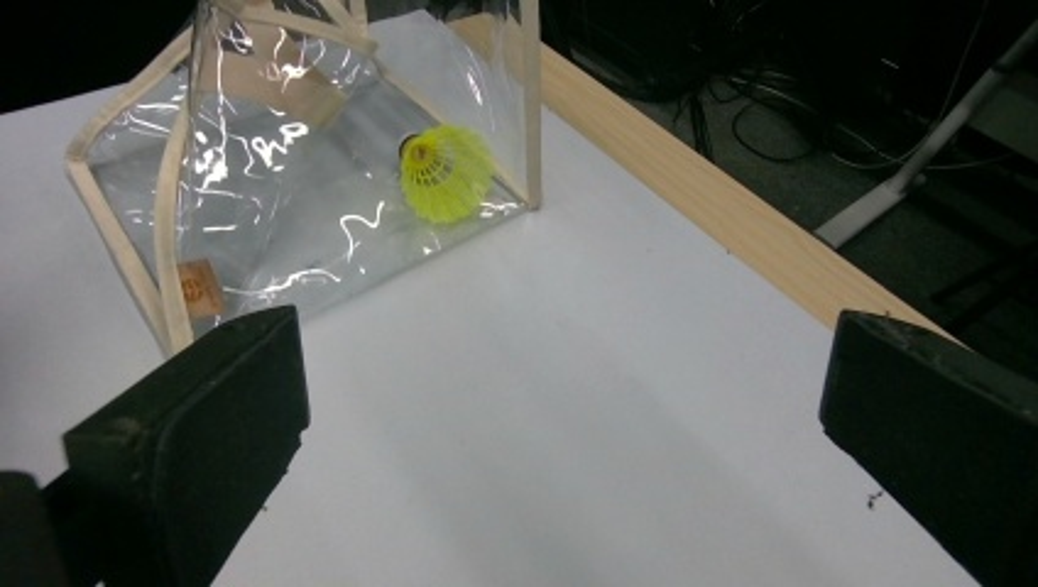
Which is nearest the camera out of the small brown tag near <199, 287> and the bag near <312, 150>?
small brown tag
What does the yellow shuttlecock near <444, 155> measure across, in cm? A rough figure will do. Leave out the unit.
6
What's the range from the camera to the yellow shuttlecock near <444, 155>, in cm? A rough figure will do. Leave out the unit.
37
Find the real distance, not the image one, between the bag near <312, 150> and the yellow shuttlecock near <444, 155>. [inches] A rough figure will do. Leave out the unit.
4
